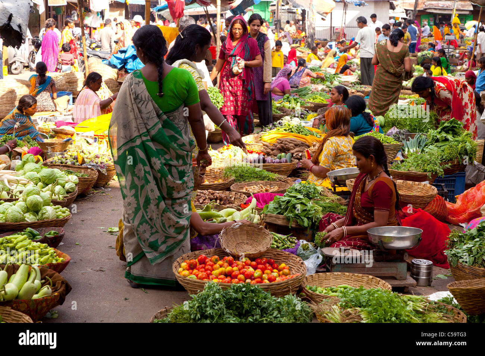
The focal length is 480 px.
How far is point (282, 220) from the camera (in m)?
4.65
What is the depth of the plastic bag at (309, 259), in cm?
416.8
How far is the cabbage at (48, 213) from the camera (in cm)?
478.1
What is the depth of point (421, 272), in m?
4.08
